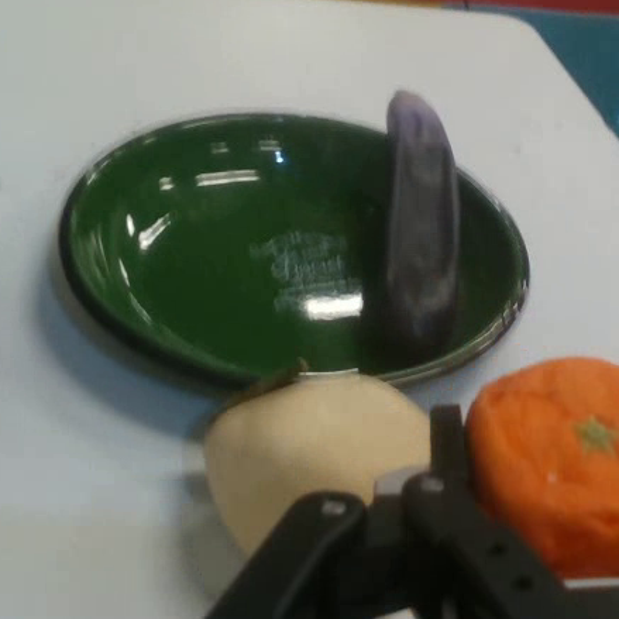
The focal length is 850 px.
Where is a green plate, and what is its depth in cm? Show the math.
Position in the image: (220, 240)
Opposite edges: (61, 251), (523, 247)
Apparent span = √((523 - 61)² + (251 - 247)²) = 462 px
Physical span ≈ 22.0 cm
Distance = focal length × physical span / apparent span = 850 × 22.0 / 462 = 40.5 cm
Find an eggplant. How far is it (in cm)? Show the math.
Position in the image: (425, 207)
Opposite edges: (388, 223), (458, 224)
Apparent span = √((458 - 388)² + (224 - 223)²) = 70 px
Physical span ≈ 3.5 cm
Distance = focal length × physical span / apparent span = 850 × 3.5 / 70 = 42.5 cm
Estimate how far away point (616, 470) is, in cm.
15.5
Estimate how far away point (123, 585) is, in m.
0.295
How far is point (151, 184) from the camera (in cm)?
44.8
